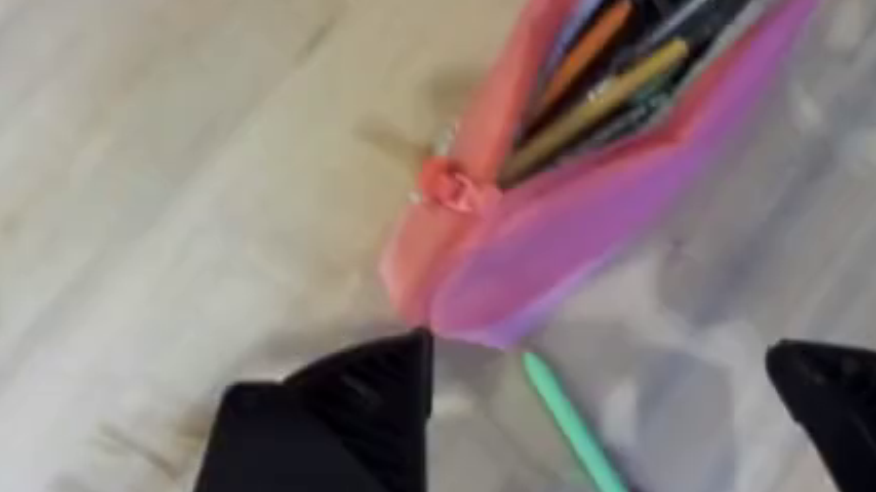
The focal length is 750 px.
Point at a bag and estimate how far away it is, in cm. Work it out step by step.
Location: (501, 244)
Edges: (497, 61), (685, 182)
Span in the image = sqrt((685 - 497)^2 + (182 - 61)^2) = 224 px
Physical span: about 9.3 cm
Depth = focal length * physical span / span in the image = 750 * 9.3 / 224 = 31.1 cm
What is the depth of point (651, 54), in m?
0.344
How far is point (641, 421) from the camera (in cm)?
35.7
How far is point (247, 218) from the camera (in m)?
0.369
